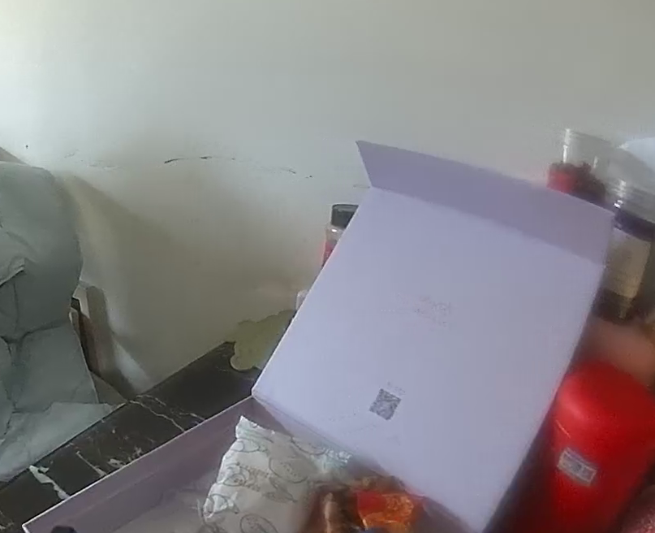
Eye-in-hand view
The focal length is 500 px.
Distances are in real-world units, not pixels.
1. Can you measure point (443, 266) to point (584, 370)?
13.9 cm
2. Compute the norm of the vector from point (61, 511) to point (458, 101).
52.5 cm
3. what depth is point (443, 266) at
40.4 cm
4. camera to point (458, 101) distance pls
50.7 cm
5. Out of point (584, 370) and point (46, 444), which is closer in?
point (584, 370)
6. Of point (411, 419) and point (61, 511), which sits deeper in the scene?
point (411, 419)
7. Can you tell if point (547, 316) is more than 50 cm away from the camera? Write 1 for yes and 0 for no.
0
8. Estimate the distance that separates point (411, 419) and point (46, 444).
61.1 cm
